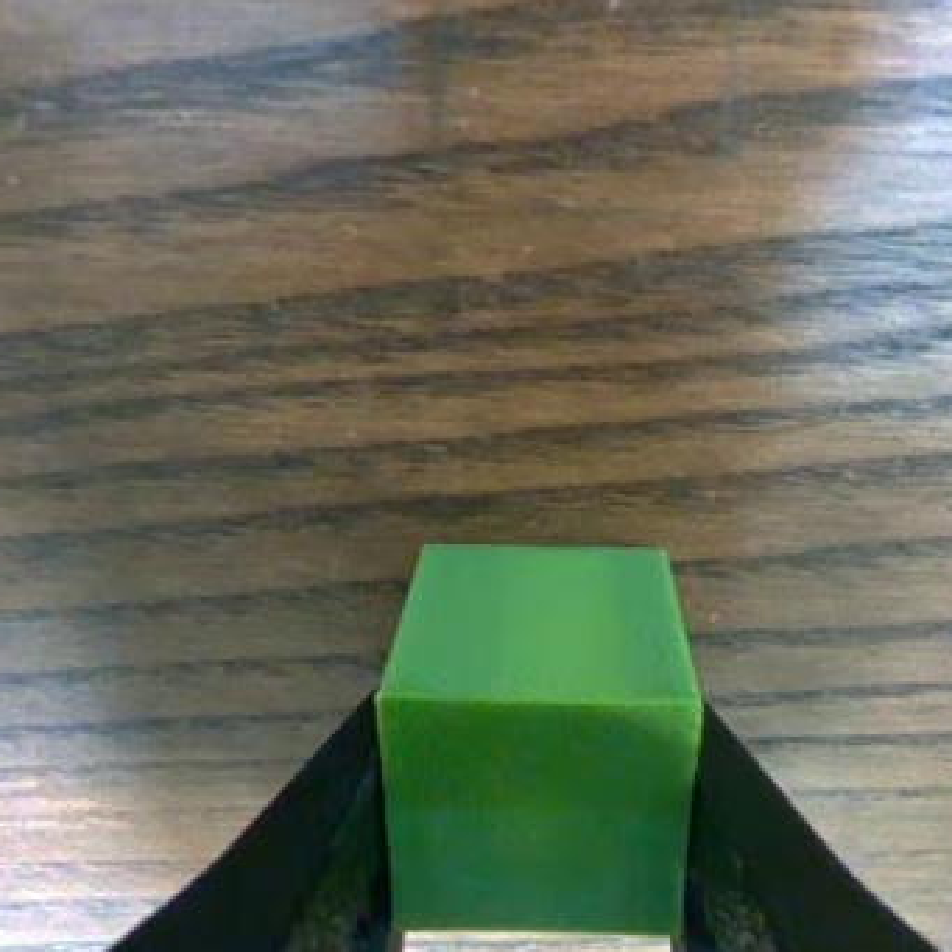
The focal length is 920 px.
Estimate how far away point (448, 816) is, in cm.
7.6
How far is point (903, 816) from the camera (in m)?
0.11
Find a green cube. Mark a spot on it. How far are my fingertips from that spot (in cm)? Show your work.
Where the fingertips would meet: at (534, 745), depth ≈ 9.9 cm
Green cube: at (540, 707), depth ≈ 7.1 cm
Ahead = object depth - fingertip depth = 7.1 - 9.9 = -2.8 cm
Right of the fingertips ≈ 0.0 cm
Down from the fingertips ≈ -1.2 cm
Total distance = √(ahead² + right² + down²) = √((-2.8)² + 0.0² + (-1.2)²) = 3.0 cm
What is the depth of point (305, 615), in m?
0.10
